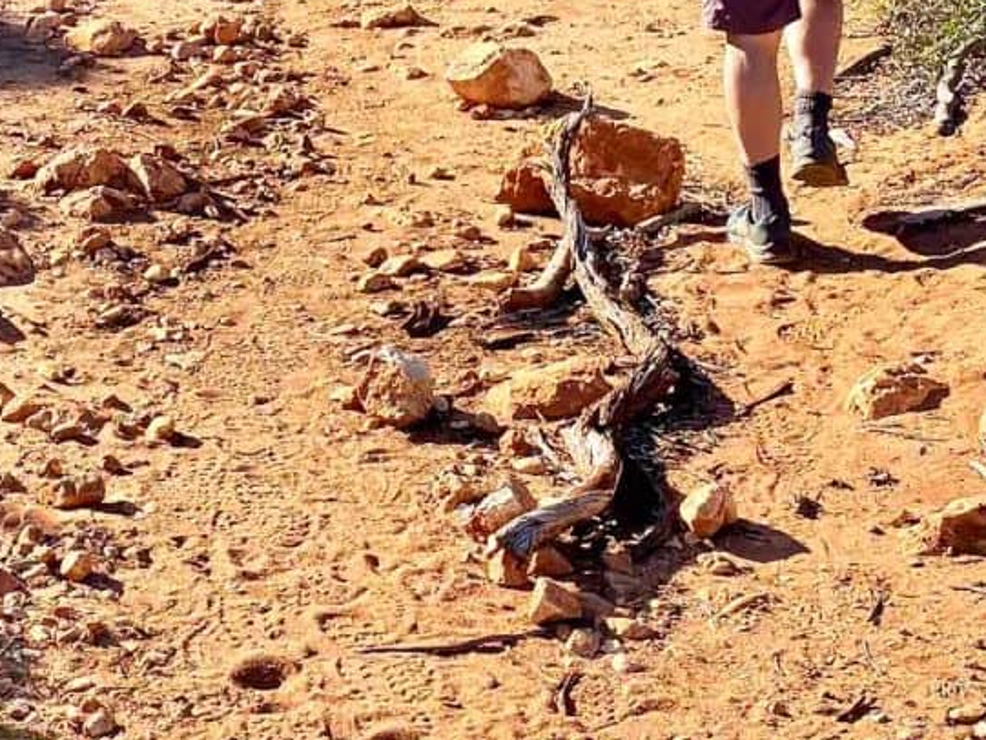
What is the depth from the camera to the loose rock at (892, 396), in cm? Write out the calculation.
Edge pixels: (847, 402), (947, 385)
Physical size parallel to the image plane ≈ 21.6 cm
Size in pixels = √((947 − 847)² + (402 − 385)²) = 101 px
Focal length ≈ 1960 px
Depth = focal length × physical size / size in pixels = 1960 × 21.6 / 101 = 419.2 cm
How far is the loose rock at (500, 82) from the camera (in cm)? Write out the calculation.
Edge pixels: (447, 85), (549, 74)
Physical size parallel to the image plane ≈ 35.5 cm
Size in pixels = √((549 − 447)² + (85 − 74)²) = 103 px
Depth = focal length × physical size / size in pixels = 1960 × 35.5 / 103 = 675.5 cm
